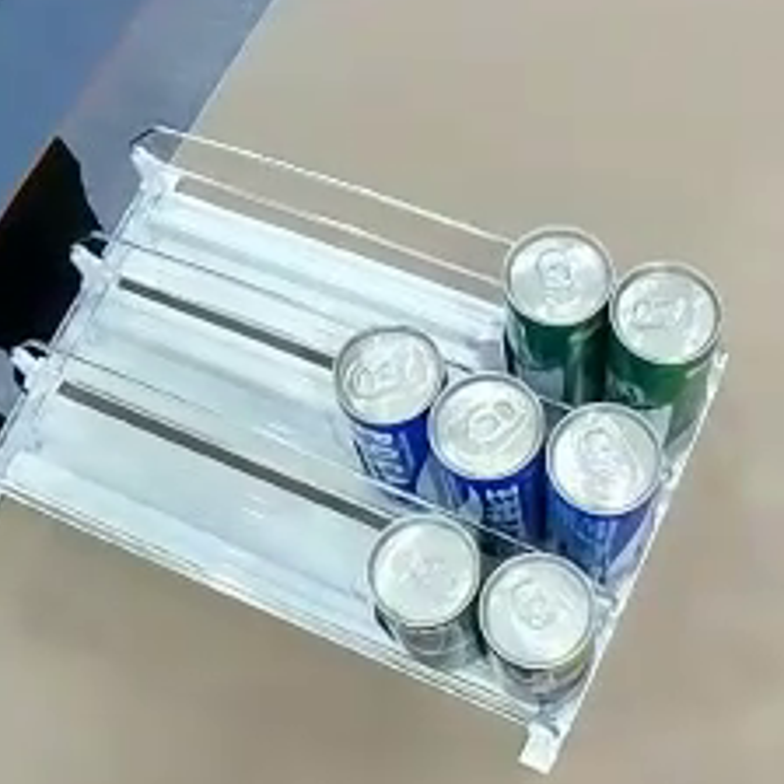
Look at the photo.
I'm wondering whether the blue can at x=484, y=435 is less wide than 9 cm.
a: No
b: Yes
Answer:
b
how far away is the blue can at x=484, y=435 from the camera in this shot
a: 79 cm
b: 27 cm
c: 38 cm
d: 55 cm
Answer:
d
